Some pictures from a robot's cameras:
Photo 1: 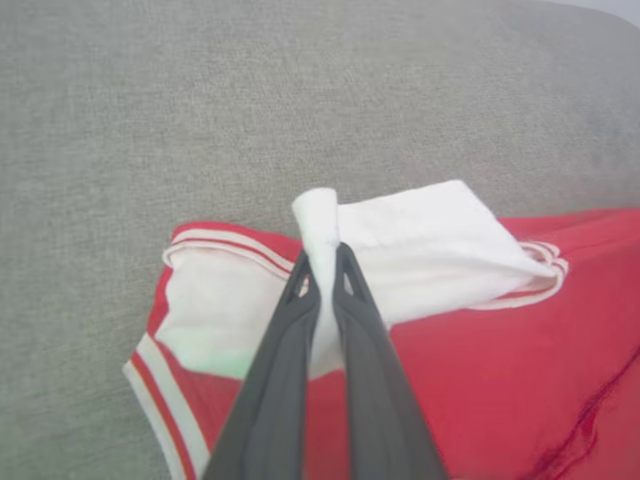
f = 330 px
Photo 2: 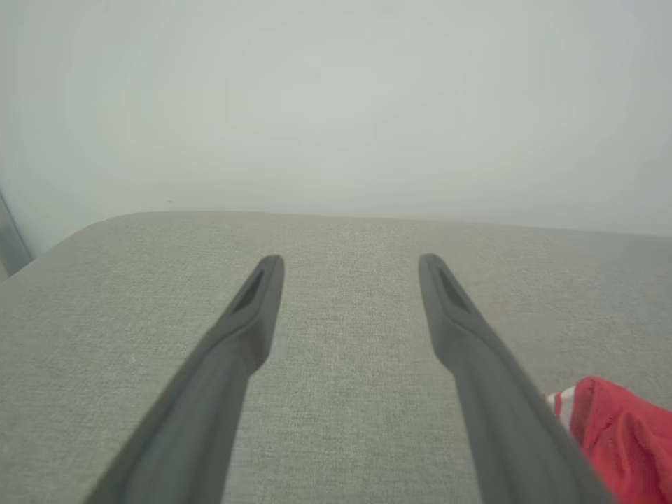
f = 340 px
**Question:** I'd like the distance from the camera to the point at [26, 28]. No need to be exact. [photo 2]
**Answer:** 53 cm.

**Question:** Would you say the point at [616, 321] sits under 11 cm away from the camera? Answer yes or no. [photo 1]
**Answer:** No.

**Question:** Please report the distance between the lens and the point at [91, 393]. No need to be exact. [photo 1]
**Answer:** 14 cm.

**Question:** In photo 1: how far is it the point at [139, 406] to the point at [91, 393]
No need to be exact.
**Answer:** 2 cm.

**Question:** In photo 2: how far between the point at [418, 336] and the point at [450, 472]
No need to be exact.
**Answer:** 10 cm.

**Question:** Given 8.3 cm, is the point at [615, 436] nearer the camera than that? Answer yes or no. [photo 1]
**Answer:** No.

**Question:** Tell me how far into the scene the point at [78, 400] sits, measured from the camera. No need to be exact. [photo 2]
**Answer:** 23 cm.

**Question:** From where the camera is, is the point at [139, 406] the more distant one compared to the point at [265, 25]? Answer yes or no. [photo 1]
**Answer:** No.

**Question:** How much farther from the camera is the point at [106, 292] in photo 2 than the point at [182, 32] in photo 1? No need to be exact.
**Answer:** 11 cm.

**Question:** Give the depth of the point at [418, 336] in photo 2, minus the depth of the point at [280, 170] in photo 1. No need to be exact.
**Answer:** 8 cm.

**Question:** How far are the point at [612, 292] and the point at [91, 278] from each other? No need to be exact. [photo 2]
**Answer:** 51 cm.

